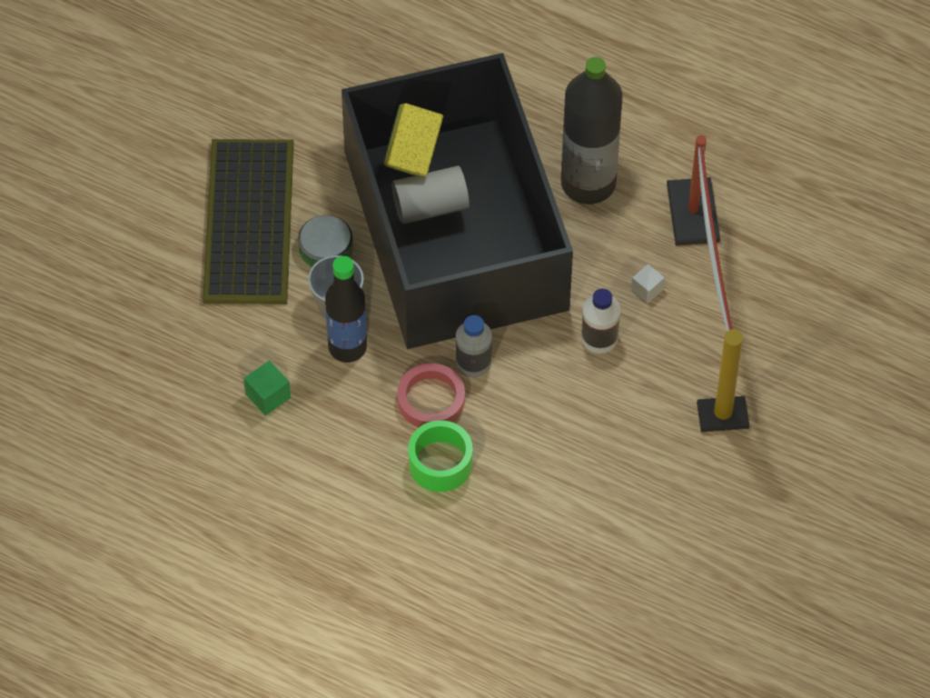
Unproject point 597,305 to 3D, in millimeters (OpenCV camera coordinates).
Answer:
(198, -65, 4930)

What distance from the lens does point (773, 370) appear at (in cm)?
500.3

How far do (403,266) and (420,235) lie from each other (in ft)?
0.205

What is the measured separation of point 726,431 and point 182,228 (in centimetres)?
91.1

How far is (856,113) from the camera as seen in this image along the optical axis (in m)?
5.249

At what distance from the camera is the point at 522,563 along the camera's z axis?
4.832 m

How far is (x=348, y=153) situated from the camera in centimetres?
516.4

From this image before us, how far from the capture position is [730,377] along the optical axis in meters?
4.835

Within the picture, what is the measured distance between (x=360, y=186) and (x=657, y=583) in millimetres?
804

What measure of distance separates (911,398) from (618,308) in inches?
18.31

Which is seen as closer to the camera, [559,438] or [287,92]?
[559,438]

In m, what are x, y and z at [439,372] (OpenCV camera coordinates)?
(-0.039, 0.035, 4.973)

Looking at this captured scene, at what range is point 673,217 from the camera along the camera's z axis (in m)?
5.128

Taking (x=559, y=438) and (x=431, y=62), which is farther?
(x=431, y=62)

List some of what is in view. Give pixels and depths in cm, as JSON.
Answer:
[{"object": "bottle", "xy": [345, 314], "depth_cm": 488.8}, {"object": "sponge", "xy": [412, 140], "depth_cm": 502.9}]

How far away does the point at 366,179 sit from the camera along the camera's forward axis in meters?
5.019

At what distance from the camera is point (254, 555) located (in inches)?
190.44
